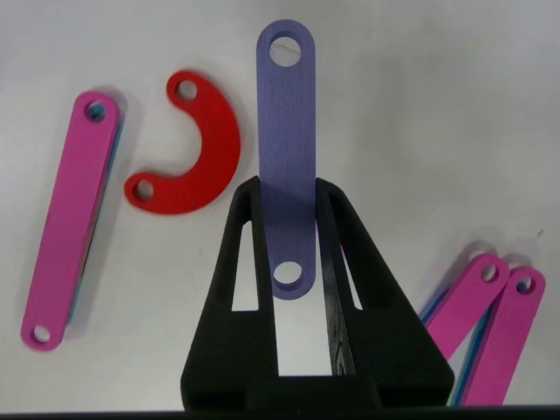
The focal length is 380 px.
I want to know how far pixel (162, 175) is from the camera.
about 17.8 cm
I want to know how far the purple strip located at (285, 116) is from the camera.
about 11.8 cm
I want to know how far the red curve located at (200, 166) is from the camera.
about 17.5 cm
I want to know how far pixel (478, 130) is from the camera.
about 18.5 cm
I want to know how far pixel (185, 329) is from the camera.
about 19.3 cm
